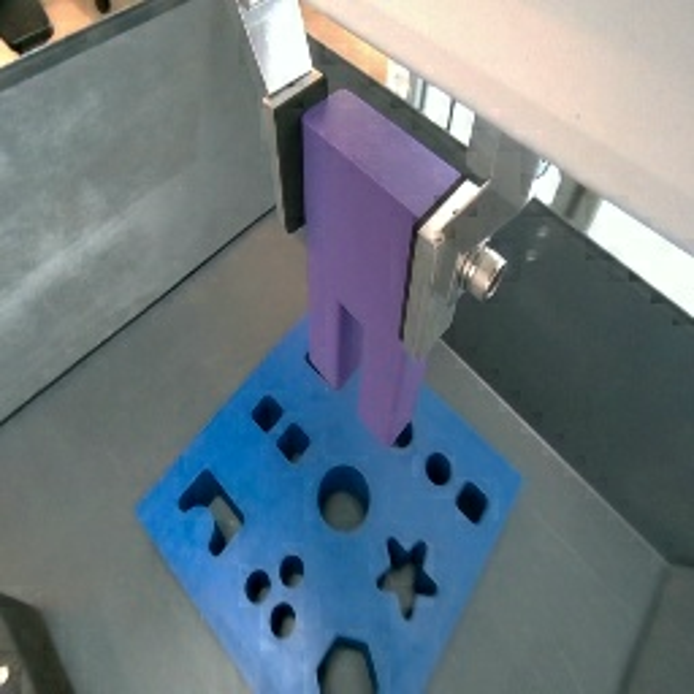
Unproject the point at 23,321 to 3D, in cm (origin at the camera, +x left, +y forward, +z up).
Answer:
(31.7, 42.0, 1.9)

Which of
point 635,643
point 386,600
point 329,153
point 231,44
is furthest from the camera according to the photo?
point 231,44

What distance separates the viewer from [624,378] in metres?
0.346

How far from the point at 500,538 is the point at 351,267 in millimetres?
312

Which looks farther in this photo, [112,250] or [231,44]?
[231,44]

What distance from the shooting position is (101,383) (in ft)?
1.444

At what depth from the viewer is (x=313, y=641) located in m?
0.299

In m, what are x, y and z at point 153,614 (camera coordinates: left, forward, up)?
(0.155, 0.349, -0.167)

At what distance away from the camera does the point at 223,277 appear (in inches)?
19.82

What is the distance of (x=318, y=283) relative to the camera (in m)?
0.169

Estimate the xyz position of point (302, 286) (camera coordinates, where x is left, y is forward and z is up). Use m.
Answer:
(0.044, 0.501, 0.054)

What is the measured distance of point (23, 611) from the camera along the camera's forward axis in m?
0.322

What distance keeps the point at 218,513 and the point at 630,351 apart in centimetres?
36.5

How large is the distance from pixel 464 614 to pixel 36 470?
0.404 metres

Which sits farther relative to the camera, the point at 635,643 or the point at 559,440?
the point at 559,440

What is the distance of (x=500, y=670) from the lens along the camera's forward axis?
1.103ft

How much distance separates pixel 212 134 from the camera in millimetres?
511

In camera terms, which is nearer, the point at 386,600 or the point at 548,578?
the point at 386,600

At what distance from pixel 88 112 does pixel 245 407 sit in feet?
0.989

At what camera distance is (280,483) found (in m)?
0.348

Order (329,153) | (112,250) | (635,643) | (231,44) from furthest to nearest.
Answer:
(231,44), (112,250), (635,643), (329,153)

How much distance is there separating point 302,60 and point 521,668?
0.368 metres

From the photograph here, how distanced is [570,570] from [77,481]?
455 millimetres
